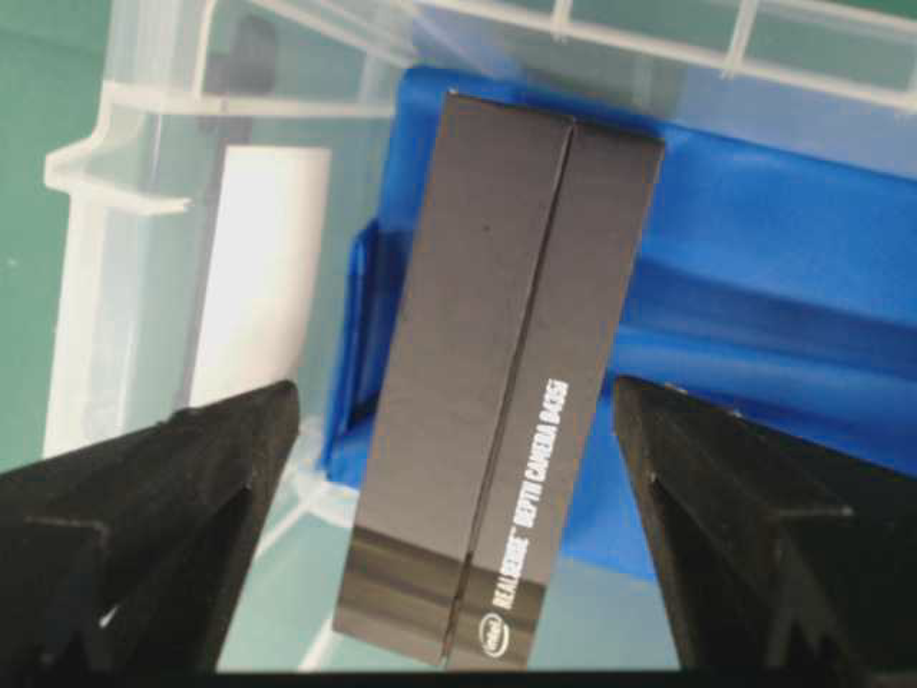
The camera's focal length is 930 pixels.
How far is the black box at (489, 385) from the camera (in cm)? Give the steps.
True size ≈ 13.9 cm
Edge pixels: (421, 658), (557, 115)
Size in the image = √((557 − 421)² + (658 − 115)²) = 560 px
Depth = focal length × true size / size in the image = 930 × 13.9 / 560 = 23.1 cm
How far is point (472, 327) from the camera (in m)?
0.220
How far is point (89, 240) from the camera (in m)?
0.191
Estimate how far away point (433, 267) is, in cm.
21.9
